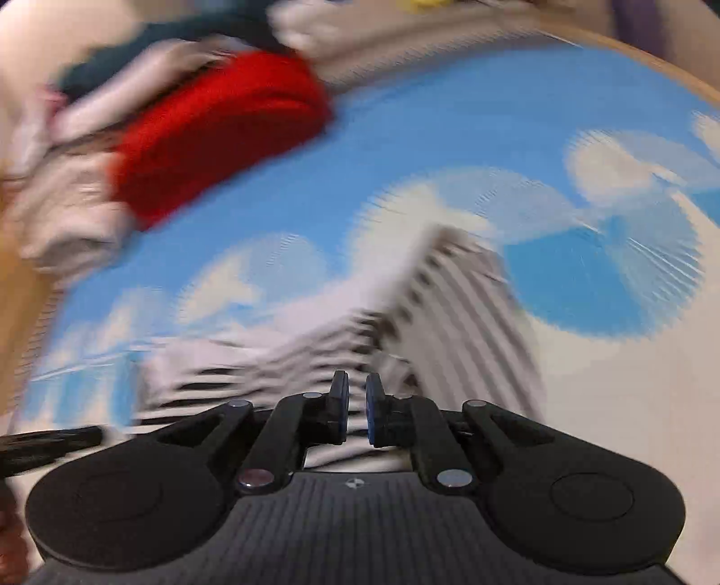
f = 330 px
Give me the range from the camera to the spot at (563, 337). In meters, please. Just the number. 0.25
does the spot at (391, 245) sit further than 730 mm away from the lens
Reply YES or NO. NO
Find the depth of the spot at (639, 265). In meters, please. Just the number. 0.25
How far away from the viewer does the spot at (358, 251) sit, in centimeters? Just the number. 42
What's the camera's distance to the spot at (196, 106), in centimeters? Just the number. 61
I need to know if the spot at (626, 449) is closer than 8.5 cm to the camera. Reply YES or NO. NO
